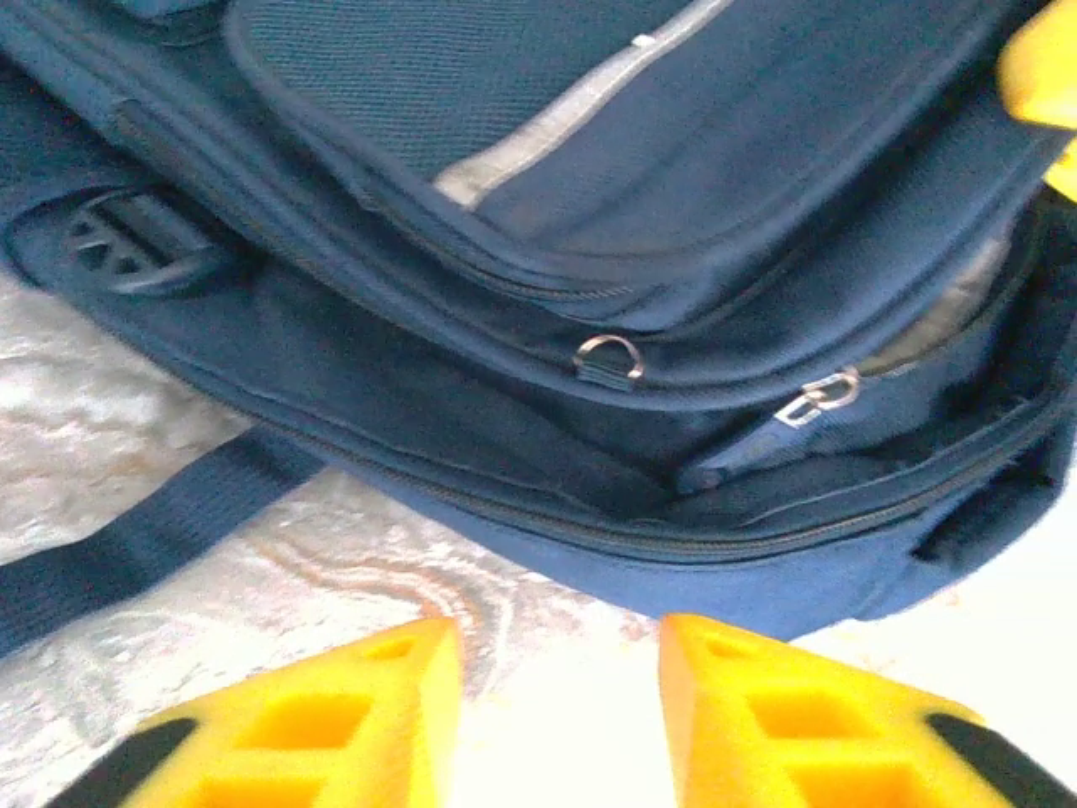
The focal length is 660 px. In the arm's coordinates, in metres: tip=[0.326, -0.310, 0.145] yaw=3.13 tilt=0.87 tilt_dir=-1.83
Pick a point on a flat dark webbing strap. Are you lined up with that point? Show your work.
Flat dark webbing strap: pixel (152, 531)
Spot straight below the gripper: (445, 665)
Error right in the picture ~ -0.089 m
Error up in the picture ~ 0.036 m
Picture right, in the arm's axes = (cos(yaw), sin(yaw)) = (cos(3.13), sin(3.13)) = (-1.000, 0.012)
Picture up, in the arm's axes = (-sin(yaw), cos(yaw)) = (-0.012, -1.000)
Move = error right * picture right + error up * picture up = -0.089 * (-1.000, 0.012) + 0.036 * (-0.012, -1.000) = (0.089, -0.037) m
Goal = tip + move = (0.326, -0.310) + (0.089, -0.037) = (0.415, -0.347) m
Length of the move = sqrt(0.089**2 + (-0.037)**2) = 0.096 m
Lined up (within 0.02 m)? 0.096 >= 0.02, so no
